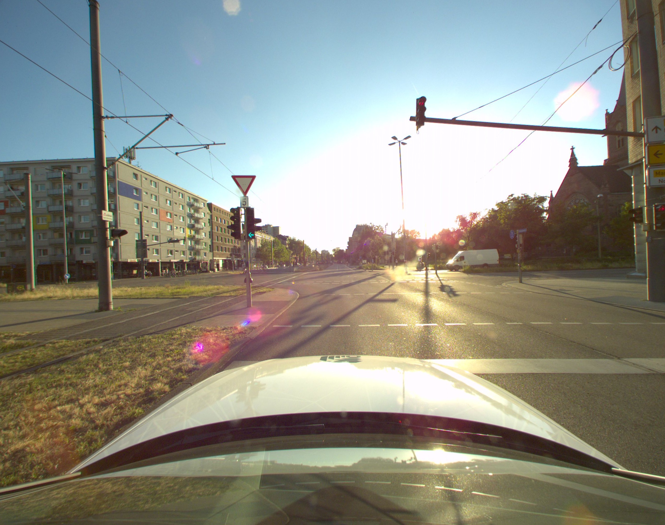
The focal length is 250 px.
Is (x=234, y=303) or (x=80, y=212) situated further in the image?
(x=80, y=212)

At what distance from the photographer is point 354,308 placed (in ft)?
27.0

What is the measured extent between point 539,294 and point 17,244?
233 ft

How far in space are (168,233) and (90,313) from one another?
56272mm

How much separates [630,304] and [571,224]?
4583cm

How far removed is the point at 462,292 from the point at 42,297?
21.6 metres

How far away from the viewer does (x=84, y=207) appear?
142ft

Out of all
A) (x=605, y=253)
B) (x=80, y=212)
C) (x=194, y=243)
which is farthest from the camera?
(x=194, y=243)

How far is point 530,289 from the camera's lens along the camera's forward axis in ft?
41.9

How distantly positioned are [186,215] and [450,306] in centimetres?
6963

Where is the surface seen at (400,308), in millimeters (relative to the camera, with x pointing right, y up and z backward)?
(2011, -1500, -7912)

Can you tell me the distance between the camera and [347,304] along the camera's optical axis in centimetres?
900

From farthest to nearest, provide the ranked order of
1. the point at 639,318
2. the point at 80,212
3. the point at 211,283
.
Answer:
the point at 80,212, the point at 211,283, the point at 639,318

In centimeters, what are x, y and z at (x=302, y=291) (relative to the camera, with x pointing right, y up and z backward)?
(-192, -162, -1362)

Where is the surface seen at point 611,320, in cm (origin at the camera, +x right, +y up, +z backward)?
(671, -144, -608)

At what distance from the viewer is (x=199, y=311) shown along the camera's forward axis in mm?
8408

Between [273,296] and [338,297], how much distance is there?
302 centimetres

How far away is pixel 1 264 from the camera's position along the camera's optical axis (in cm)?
4353

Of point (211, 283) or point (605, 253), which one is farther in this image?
point (605, 253)

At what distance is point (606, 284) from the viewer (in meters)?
12.7

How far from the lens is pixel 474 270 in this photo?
26.7 metres

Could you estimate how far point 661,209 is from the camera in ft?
184

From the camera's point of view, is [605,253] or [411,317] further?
[605,253]
